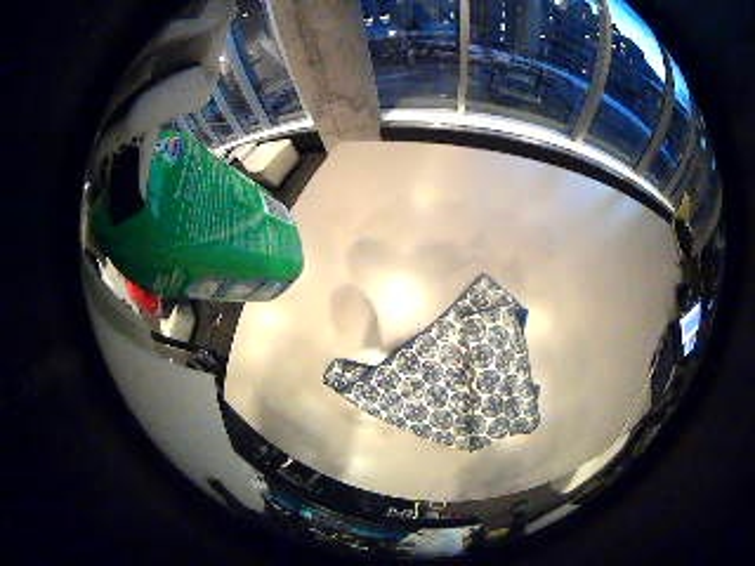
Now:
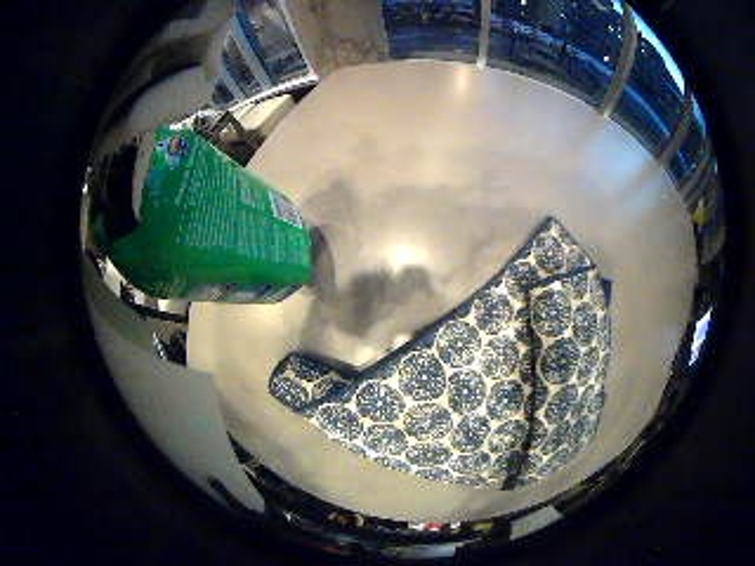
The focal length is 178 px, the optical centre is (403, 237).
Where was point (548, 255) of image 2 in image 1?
[478, 298]
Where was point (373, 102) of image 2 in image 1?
[371, 189]
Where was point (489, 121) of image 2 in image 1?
[450, 205]
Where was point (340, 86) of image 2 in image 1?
[344, 165]
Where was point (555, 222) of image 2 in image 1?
[485, 277]
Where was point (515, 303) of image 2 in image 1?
[457, 324]
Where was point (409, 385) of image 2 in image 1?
[402, 367]
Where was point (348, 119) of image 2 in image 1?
[354, 204]
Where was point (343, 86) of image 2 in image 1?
[346, 165]
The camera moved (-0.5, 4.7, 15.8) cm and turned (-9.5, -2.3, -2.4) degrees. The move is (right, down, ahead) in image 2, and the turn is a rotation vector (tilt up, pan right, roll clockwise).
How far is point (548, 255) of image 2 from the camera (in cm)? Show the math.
Match in image 1: (478, 298)
Lens distortion: too large to triangulate
Depth ≈ 15.2 cm
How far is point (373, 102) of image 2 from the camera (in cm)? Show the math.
Match in image 1: (371, 189)
Lens distortion: too large to triangulate
Depth ≈ 28.2 cm
